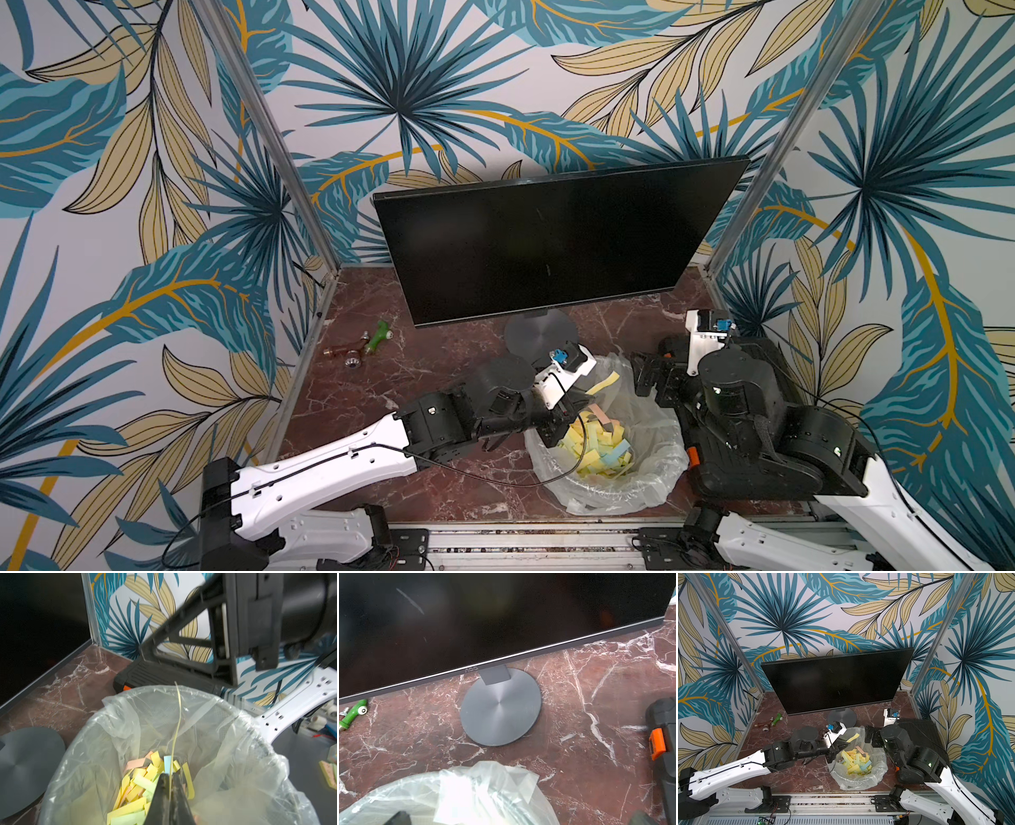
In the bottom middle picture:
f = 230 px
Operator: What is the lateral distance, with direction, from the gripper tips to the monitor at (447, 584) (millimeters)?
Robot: Left: 85 mm.
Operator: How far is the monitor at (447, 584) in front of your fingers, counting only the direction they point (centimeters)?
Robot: 22.0 cm.
